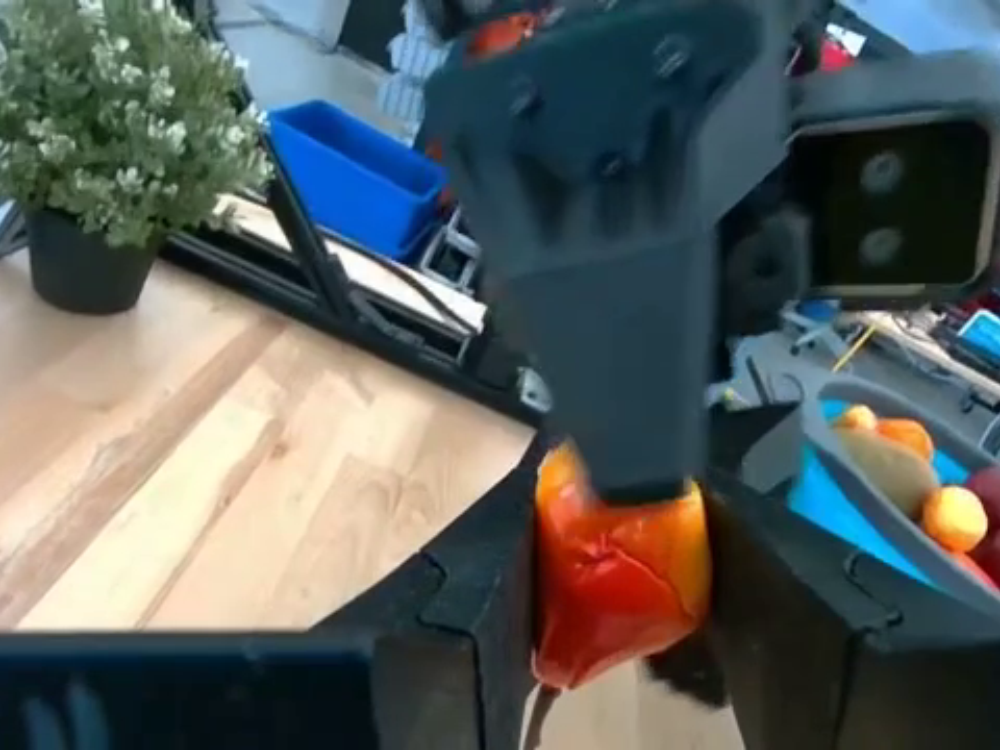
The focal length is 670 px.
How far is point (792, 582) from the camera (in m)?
0.068
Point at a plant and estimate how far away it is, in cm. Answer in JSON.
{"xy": [90, 126], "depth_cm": 37.1}
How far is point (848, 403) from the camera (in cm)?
41.8
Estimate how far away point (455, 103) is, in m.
0.113
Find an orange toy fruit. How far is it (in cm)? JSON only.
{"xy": [621, 555], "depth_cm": 8.4}
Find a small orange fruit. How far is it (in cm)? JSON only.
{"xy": [859, 417], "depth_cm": 40.4}
